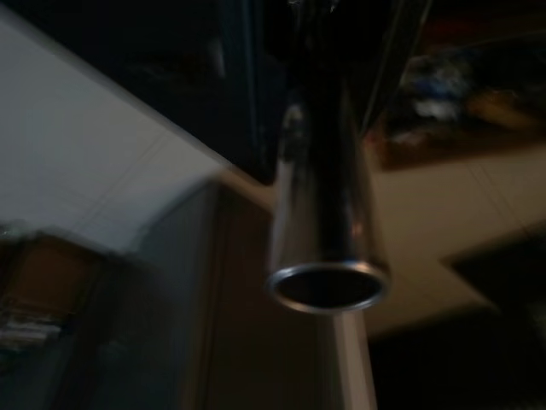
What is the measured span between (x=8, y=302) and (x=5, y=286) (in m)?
0.066

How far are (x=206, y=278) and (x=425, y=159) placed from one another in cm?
61.1

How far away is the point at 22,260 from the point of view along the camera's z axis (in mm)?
992

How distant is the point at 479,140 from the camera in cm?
85.5

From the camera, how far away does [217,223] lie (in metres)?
0.920

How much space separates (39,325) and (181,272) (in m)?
0.410

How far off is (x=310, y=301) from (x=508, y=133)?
0.988m

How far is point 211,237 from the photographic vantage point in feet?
2.900

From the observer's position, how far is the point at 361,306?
0.072 m

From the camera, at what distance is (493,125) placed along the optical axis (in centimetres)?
85.2

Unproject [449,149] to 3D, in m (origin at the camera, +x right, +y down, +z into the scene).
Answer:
(0.434, -0.129, 0.857)

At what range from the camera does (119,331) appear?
35.67 inches

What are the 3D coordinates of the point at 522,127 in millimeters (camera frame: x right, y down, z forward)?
(614, -184, 853)

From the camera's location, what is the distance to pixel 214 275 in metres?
0.838

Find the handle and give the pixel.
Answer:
[328,286]
